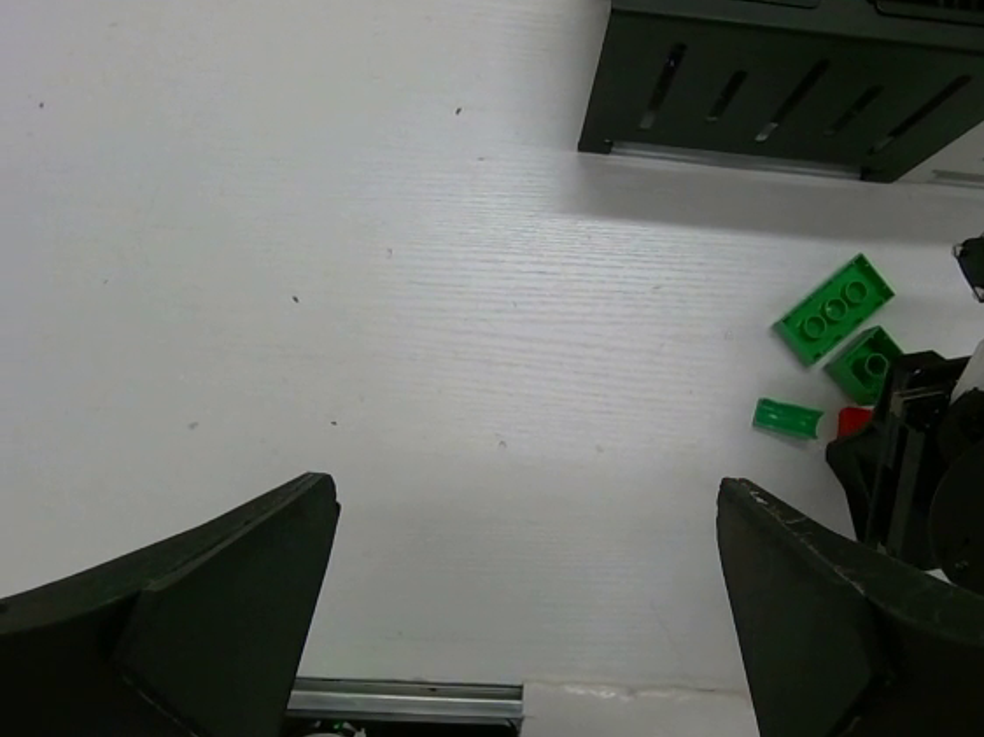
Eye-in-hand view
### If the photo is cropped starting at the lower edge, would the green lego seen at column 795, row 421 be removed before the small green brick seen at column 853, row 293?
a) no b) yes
b) yes

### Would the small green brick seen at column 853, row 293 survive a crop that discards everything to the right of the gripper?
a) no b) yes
a) no

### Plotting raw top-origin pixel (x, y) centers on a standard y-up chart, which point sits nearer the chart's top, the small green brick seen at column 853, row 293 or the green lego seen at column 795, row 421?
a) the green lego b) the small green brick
a) the green lego

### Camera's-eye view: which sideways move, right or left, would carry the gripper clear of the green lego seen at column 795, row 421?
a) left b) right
a) left

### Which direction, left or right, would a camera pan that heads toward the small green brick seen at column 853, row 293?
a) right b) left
a) right

